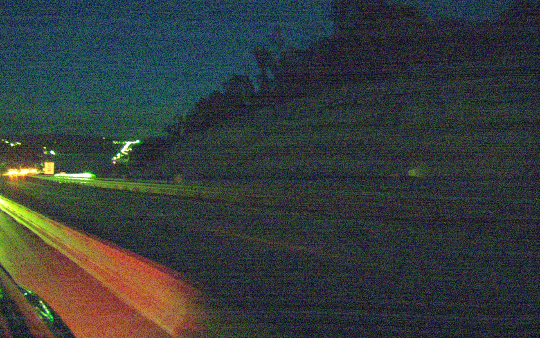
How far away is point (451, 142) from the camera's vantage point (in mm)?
41335

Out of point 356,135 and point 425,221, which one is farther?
point 356,135

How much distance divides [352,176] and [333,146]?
7.02m

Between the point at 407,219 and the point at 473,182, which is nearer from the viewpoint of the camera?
the point at 407,219

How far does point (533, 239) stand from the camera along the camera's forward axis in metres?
5.85

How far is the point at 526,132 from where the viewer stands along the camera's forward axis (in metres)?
36.4

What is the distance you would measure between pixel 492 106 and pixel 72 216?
4903cm

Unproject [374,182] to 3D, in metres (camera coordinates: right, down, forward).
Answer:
(17.13, 2.15, 44.22)

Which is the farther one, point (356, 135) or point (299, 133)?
point (299, 133)

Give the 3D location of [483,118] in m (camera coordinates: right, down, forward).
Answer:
(30.55, -6.73, 39.41)

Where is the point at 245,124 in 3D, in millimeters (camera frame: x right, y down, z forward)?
(-5374, -10858, 72529)

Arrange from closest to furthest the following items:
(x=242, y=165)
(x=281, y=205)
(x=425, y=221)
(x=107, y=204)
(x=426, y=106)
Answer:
(x=425, y=221) < (x=281, y=205) < (x=107, y=204) < (x=426, y=106) < (x=242, y=165)

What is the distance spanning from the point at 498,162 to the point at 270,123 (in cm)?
4225

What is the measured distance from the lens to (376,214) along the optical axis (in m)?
9.27

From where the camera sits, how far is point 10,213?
9.72 metres

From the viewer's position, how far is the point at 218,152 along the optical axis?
77.1 m

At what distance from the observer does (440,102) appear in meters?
43.1

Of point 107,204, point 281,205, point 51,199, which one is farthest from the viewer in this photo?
point 51,199

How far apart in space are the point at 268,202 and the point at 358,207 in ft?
13.5

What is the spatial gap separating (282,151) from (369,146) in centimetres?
1934

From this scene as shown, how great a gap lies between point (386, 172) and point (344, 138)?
12006mm

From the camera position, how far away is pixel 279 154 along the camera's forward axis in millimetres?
62421

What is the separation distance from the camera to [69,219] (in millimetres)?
9240
